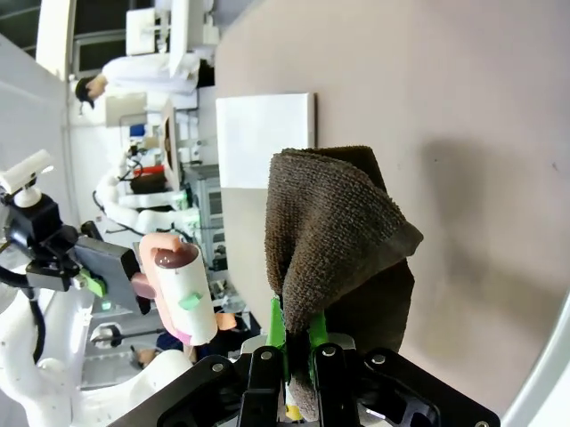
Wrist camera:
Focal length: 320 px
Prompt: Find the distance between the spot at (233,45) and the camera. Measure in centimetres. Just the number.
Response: 57.8

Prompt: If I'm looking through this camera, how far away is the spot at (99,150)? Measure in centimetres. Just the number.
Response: 492.7

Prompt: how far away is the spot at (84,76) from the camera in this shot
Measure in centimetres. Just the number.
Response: 459.5

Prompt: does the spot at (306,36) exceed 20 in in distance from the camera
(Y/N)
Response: N

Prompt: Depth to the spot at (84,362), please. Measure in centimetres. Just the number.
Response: 348.9

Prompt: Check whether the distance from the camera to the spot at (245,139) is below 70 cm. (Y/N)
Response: Y

